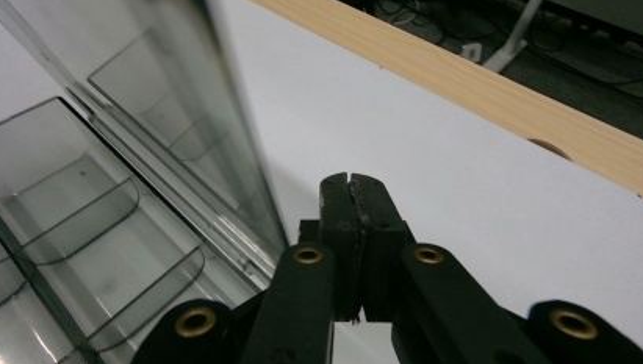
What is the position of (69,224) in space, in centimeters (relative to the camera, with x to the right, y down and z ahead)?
(-14.2, 2.4, 18.9)

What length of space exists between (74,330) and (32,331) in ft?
0.061

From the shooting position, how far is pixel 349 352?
0.531 ft

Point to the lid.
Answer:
(146,72)

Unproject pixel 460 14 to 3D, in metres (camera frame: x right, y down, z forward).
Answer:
(0.668, -0.805, 1.627)

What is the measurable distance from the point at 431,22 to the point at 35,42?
5.288ft

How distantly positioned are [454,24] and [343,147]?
163.1 cm

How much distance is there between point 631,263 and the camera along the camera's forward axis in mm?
196

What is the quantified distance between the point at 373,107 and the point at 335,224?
0.653ft

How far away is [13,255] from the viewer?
177 millimetres

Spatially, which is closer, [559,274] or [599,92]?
[559,274]

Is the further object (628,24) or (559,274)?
(628,24)

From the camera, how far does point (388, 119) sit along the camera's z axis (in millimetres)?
256

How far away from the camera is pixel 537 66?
1450mm

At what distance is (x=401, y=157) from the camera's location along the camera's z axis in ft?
0.771

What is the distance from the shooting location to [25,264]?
0.573 ft

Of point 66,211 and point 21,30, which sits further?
point 21,30

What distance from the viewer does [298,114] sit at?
0.832 feet
